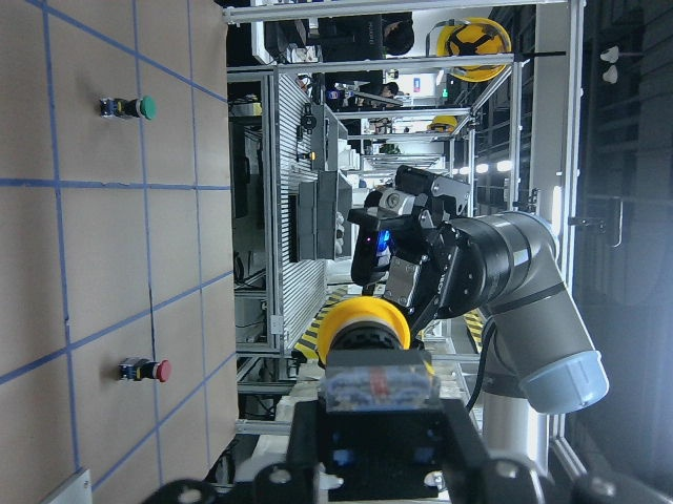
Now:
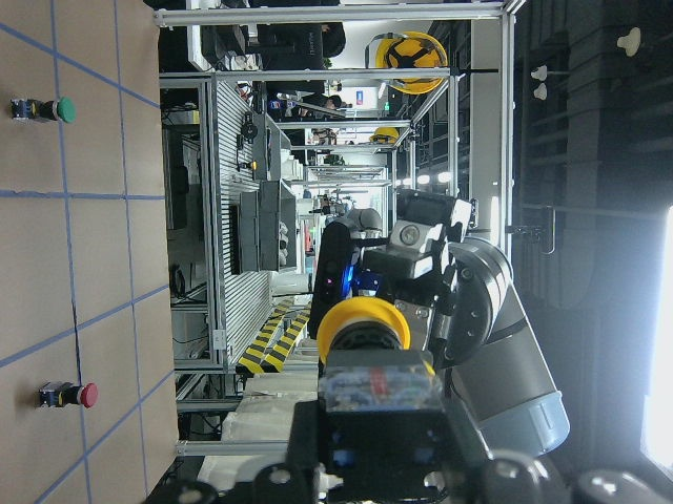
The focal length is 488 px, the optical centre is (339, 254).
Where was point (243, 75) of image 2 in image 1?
[303, 67]
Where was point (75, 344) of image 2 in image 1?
[150, 324]
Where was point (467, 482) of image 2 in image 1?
on the gripper
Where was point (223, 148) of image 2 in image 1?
[283, 139]
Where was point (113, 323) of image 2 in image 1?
[183, 306]
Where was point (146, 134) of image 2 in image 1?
[214, 128]
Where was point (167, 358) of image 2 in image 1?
[230, 341]
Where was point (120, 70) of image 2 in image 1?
[192, 67]
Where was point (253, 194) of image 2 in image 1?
[312, 184]
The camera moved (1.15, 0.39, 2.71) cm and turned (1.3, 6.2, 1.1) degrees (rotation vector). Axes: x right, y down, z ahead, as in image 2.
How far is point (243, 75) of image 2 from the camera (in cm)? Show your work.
In image 1: (303, 67)
Lens distortion: small
Corrected for the turn = (303, 67) rotated by (-1.3, -6.2, -1.1) degrees = (246, 78)
Parallax in x = 246 - 243 = 3 px, too small to triangulate
Depth: about 177.5 cm
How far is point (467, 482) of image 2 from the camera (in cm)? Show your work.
In image 1: it moves with the camera, so can't triangulate
Depth: about 11.1 cm
